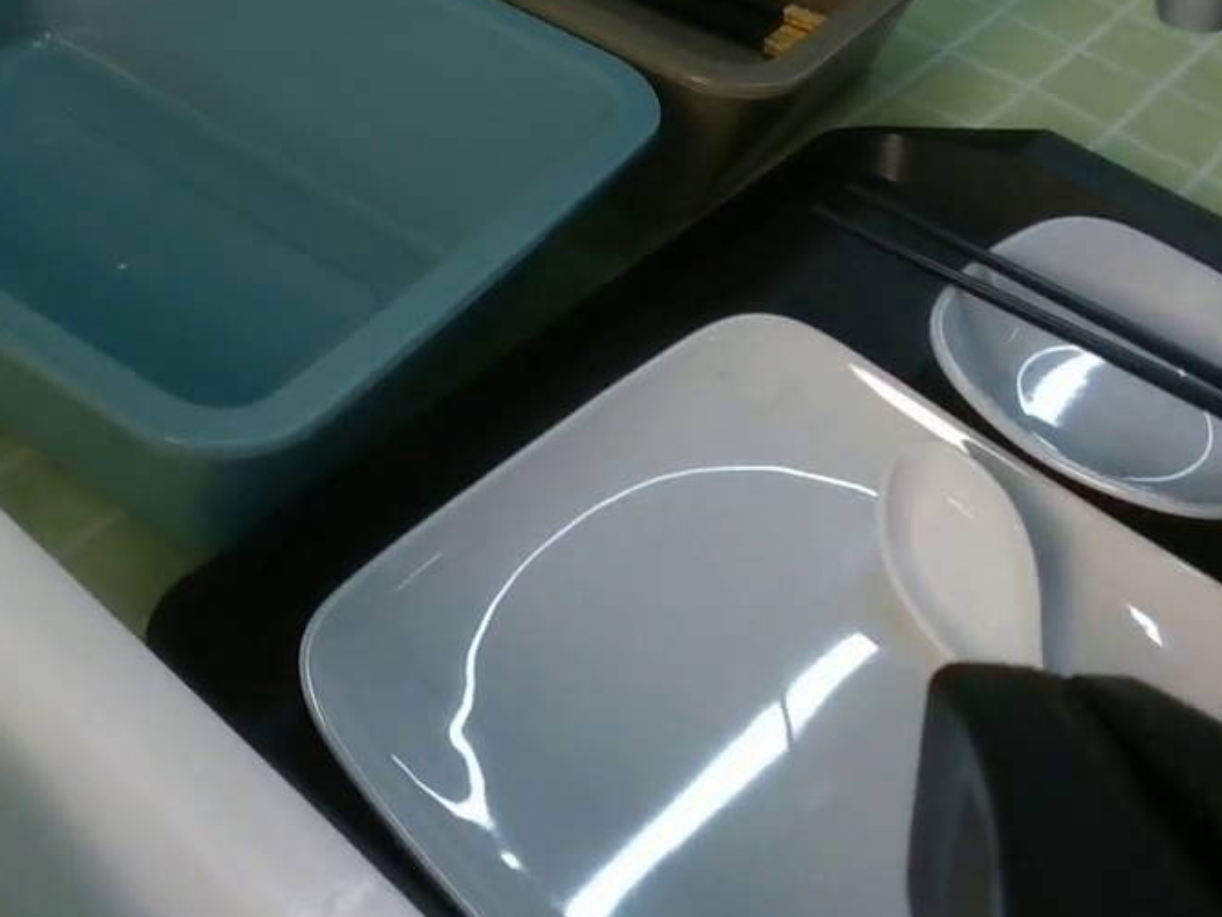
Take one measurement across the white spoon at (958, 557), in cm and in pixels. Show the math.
Real size ≈ 4.3 cm
Opposite edges: (887, 566), (1032, 549)
Size in the image = √((1032 - 887)² + (566 - 549)²) = 146 px
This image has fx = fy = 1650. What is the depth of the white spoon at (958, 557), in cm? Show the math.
Depth = focal length × real size / size in the image = 1650 × 4.3 / 146 = 48.6 cm
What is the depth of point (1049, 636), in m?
0.496
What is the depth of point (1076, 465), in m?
0.527
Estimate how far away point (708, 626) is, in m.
0.485
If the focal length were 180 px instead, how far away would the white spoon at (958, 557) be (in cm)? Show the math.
Depth = focal length × real size / size in the image = 180 × 4.3 / 146 = 5.3 cm
